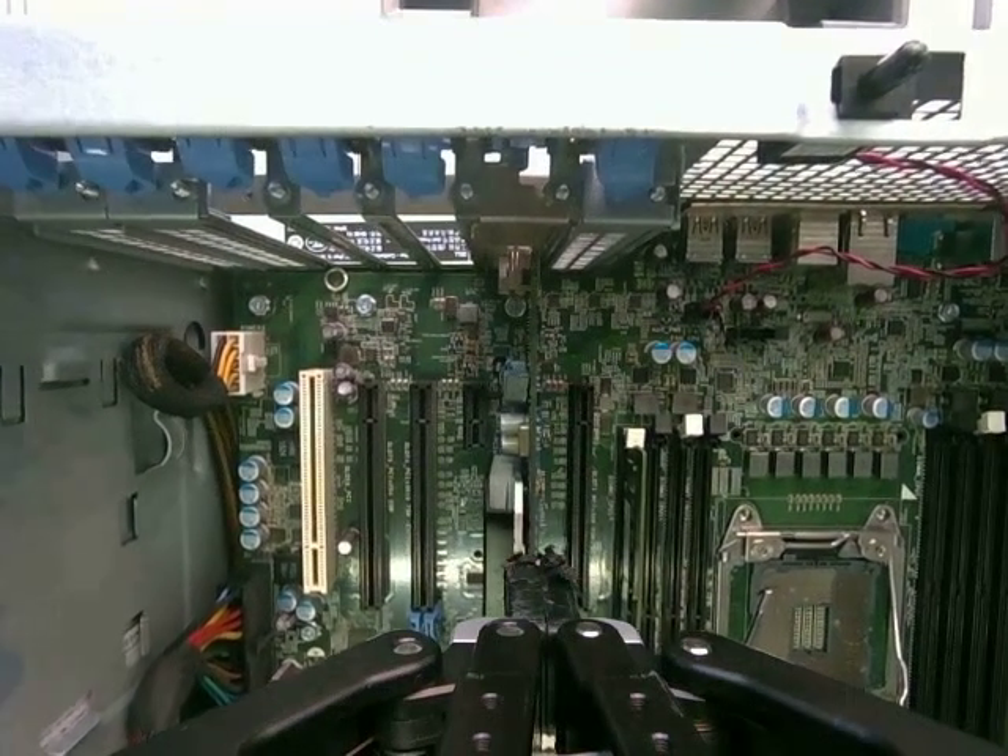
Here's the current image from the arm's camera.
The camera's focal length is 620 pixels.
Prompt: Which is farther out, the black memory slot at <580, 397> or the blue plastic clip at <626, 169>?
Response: black memory slot

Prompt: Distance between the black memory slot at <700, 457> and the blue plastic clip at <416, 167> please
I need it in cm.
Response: 16.9

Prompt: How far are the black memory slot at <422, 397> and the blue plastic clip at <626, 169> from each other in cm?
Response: 14.2

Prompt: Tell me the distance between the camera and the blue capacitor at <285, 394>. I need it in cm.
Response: 23.8

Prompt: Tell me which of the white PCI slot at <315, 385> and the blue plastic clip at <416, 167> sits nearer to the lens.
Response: blue plastic clip

